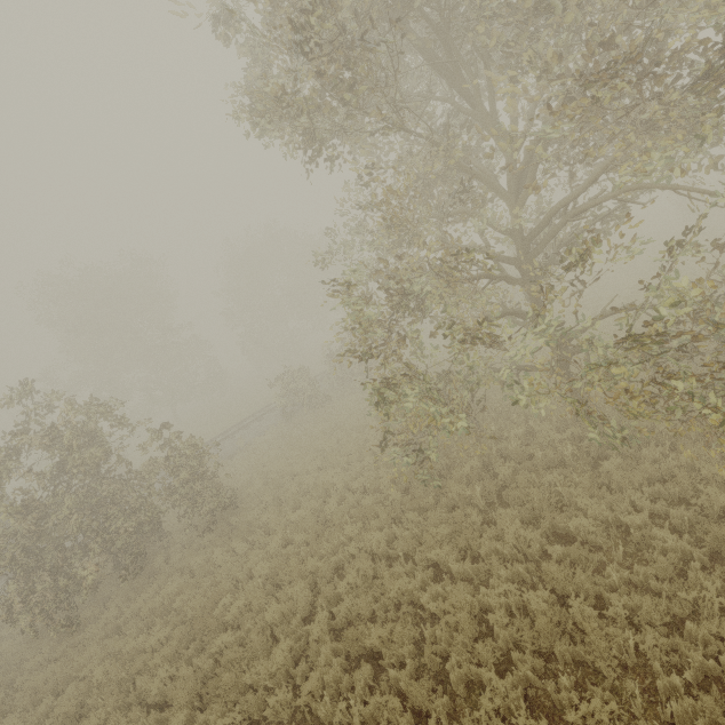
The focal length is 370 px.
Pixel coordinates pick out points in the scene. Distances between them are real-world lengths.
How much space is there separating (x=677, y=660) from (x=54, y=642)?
15.9m

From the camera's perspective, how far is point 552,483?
27.6 ft

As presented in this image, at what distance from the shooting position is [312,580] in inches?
368

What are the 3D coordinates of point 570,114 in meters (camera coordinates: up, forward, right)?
(3.57, 5.27, 3.00)

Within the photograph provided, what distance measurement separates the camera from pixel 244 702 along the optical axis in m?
6.78

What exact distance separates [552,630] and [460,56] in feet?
35.7

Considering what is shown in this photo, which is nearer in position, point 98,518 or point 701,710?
point 701,710

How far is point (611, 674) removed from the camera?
198 inches

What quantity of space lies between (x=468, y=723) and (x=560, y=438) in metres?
6.75

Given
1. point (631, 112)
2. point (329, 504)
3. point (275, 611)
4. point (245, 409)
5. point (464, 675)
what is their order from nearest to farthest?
point (631, 112)
point (464, 675)
point (275, 611)
point (329, 504)
point (245, 409)

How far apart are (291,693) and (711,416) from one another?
816 centimetres

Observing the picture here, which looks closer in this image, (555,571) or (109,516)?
(555,571)

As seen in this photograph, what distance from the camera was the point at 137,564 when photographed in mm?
11925

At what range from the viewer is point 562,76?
238 inches

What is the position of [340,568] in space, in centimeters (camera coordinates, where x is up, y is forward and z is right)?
(-534, 946, -58)

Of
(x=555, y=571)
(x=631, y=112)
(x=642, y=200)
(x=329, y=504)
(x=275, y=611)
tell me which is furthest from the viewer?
(x=642, y=200)

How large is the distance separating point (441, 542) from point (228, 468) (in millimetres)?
13946

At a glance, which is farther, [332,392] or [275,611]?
[332,392]

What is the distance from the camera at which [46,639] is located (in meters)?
11.6

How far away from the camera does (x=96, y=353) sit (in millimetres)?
31182
